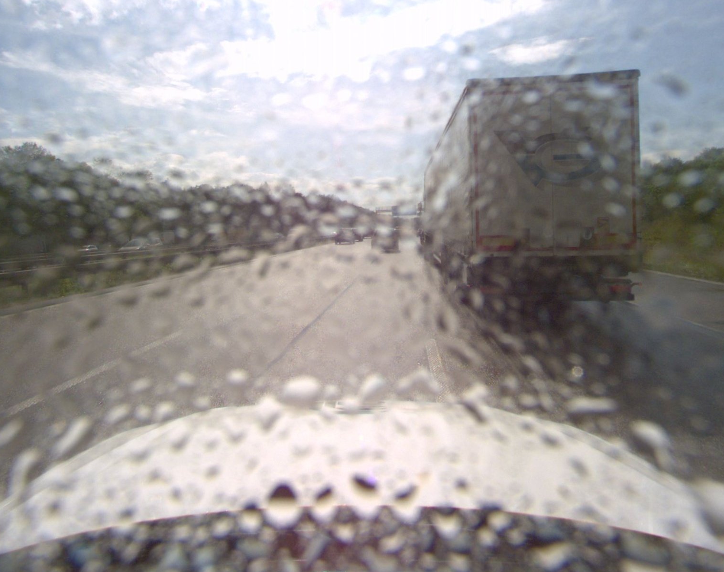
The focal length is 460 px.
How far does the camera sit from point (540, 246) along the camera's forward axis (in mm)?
7156

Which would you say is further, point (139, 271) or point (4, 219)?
point (4, 219)

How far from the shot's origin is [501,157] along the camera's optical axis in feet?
23.1

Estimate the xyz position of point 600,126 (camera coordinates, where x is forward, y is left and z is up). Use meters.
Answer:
(6.89, -3.57, 2.37)

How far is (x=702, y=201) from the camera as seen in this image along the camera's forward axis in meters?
26.3

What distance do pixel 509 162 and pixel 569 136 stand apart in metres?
0.93

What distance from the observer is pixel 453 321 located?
7432mm

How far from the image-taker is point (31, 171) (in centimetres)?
5141

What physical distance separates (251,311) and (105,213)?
5618 cm

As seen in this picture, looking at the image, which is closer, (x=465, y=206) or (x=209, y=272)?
(x=465, y=206)

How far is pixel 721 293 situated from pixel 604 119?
554 centimetres

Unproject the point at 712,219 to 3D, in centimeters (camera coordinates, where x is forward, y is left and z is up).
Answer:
(2575, -1894, 363)

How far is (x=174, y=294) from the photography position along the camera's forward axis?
1110 centimetres

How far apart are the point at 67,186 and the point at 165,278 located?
48.4 meters

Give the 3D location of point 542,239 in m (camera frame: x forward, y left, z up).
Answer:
(7.39, -2.82, 0.74)

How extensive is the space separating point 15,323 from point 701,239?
27.9 meters

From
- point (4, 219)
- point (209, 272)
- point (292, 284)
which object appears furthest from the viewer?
point (4, 219)

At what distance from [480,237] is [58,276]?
33.8 feet

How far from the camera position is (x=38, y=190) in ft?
165

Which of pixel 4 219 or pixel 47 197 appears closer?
pixel 4 219

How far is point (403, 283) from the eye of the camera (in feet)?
41.5

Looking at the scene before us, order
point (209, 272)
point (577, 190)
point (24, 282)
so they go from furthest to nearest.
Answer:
point (209, 272), point (24, 282), point (577, 190)

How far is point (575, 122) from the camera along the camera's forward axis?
22.7 ft
